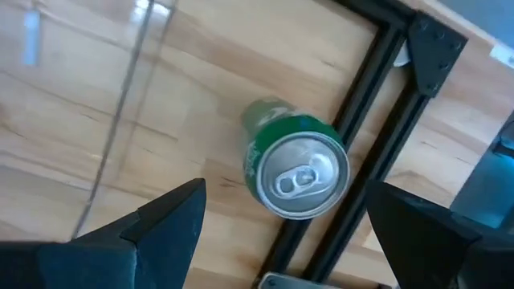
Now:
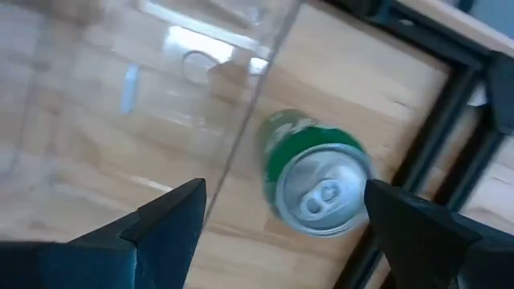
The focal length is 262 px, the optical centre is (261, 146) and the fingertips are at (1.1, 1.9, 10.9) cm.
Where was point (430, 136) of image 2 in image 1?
[358, 97]
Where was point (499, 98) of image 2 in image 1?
[419, 58]
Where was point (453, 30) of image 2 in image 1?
out of view
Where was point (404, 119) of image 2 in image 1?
[334, 80]
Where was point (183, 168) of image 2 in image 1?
[94, 126]
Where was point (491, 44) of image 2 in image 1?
[413, 3]
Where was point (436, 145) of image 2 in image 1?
[363, 107]
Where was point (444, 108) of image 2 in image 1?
[370, 69]
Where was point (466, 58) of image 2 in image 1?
[390, 16]
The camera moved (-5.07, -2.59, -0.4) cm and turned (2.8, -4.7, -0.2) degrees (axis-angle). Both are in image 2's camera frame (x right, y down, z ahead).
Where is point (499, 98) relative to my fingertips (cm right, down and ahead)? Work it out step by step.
Match in image 1: (419, 58)
Lens distortion: small
Without the rotation = (419, 58) rotated by (-2.8, 4.7, 0.2) degrees = (447, 68)
Parallax in x = 447 - 499 = -52 px
Pixels from centre = 447 - 261 = 186 px
Depth = (focal length * move right - pixels from centre * move ahead) / parallax = (262 * (-5.07) - 186 * (-0.4)) / (-52) = (-1328.34 - (-74.4)) / (-52) = -1253.94 / (-52) = 24.1 cm
Right of the camera ≈ 22.2 cm
Down from the camera ≈ -4.5 cm
Offset = (right, down, depth) - fingertips = (22.2, -4.5, 24.1) - (1.1, 1.9, 10.9) = (21.1, -6.4, 13.2) cm
Would closing now pinch that exact spot? no
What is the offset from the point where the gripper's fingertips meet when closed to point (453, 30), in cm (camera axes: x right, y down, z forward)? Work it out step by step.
Match in image 1: out of view, so can't triangulate
Estimated depth ≈ 22.4 cm
Right of the camera ≈ 16.7 cm
Down from the camera ≈ -10.1 cm
Offset = (right, down, depth) - fingertips = (16.7, -10.1, 22.4) - (1.1, 1.9, 10.9) = (15.6, -12.0, 11.5) cm
Would closing now pinch that exact spot? no
